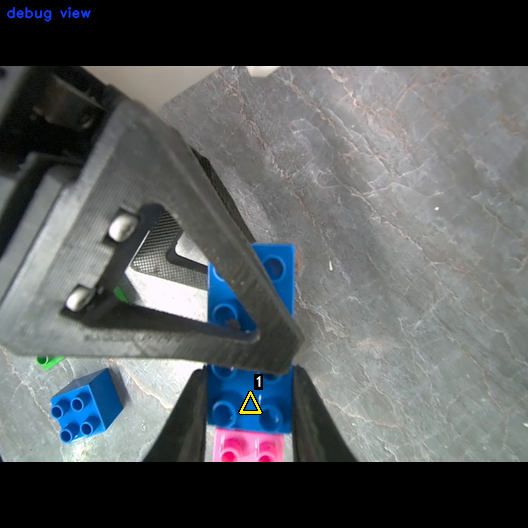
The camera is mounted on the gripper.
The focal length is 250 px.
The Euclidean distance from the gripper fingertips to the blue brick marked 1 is 0.7 cm.
